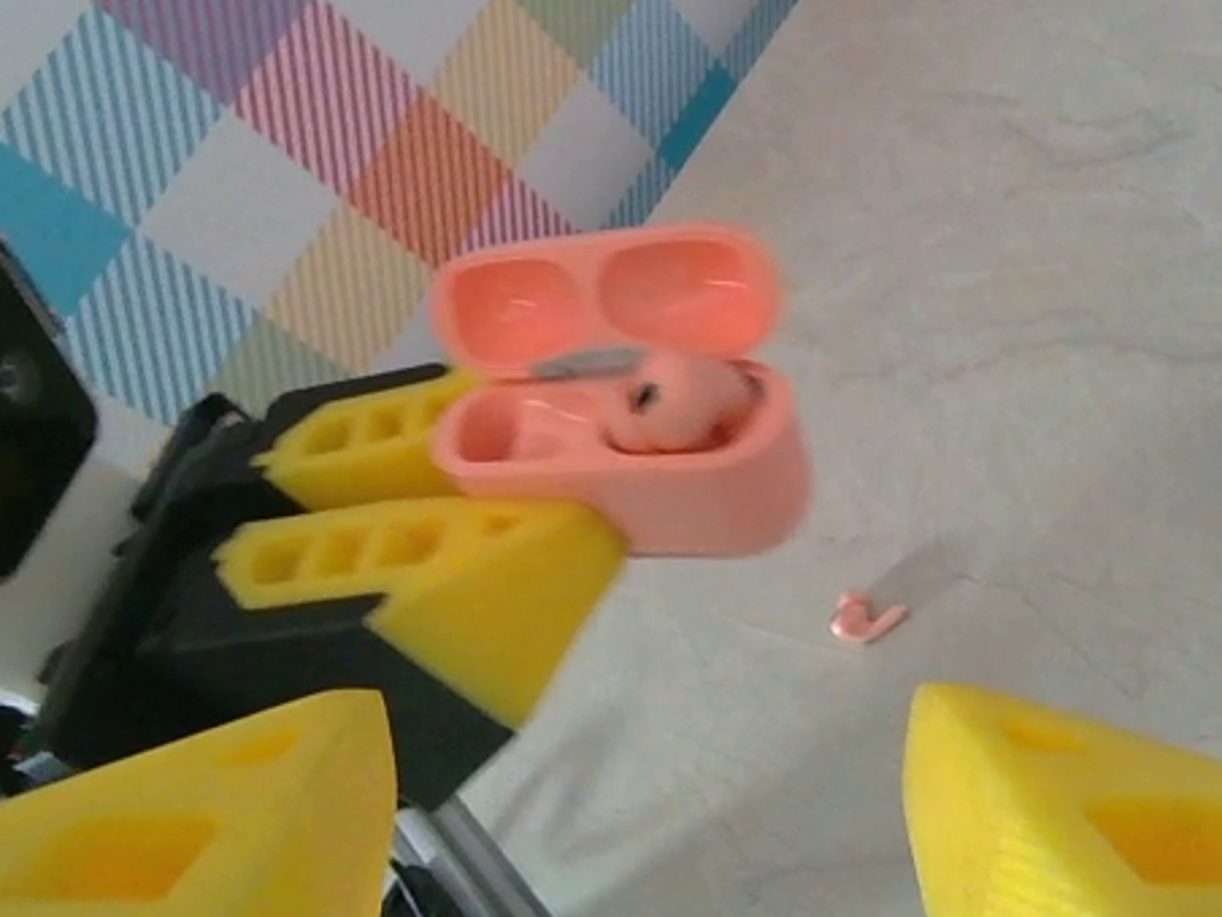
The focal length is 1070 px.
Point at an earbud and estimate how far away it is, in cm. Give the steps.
Pixel: (685, 404)
Edge pixels: (620, 403), (755, 403)
Size in the image = 755 − 620 = 135 px
Actual size ≈ 2.0 cm
Distance = focal length × actual size / size in the image = 1070 × 2.0 / 135 = 15.9 cm
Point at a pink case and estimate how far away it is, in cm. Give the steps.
Pixel: (517, 309)
Edge pixels: (621, 231), (621, 526)
Size in the image = 526 − 231 = 295 px
Actual size ≈ 4.5 cm
Distance = focal length × actual size / size in the image = 1070 × 4.5 / 295 = 16.3 cm
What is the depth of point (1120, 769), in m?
0.072
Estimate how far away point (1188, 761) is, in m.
0.074
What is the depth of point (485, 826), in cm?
53.8
